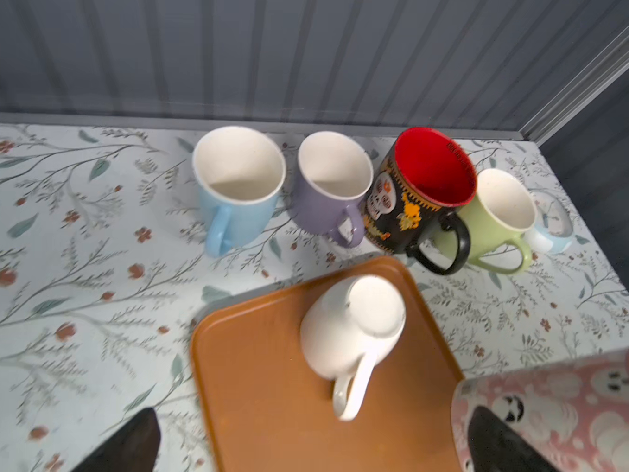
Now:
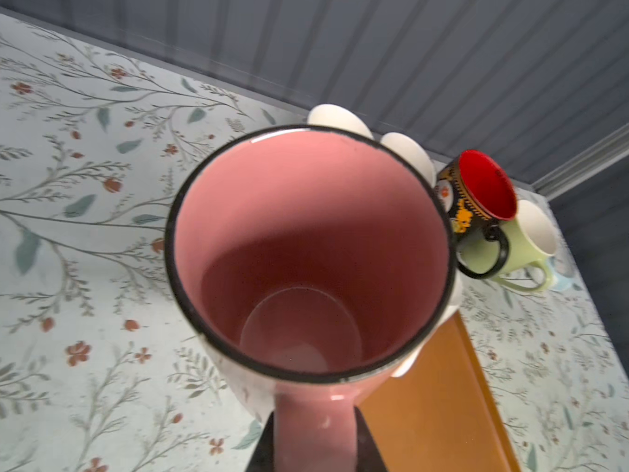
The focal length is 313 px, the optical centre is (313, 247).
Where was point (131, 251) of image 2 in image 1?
[33, 347]
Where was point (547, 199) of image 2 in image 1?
[537, 144]
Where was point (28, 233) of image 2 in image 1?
out of view
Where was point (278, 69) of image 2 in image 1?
[187, 88]
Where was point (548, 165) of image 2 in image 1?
[535, 104]
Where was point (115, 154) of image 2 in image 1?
[7, 241]
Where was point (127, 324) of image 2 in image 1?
[33, 433]
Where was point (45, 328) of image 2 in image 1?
out of view
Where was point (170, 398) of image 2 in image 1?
out of view
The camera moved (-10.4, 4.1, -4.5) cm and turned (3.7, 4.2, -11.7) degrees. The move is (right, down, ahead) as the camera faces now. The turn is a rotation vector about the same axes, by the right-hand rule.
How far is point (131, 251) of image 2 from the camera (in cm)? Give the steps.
Same point in image 1: (33, 347)
Lens distortion: small, but non-square pixels can throw off triangulation
Depth by eye ≈ 29.2 cm
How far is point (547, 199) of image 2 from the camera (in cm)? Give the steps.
Same point in image 1: (537, 144)
Lens distortion: small, but non-square pixels can throw off triangulation
Depth by eye ≈ 75.1 cm
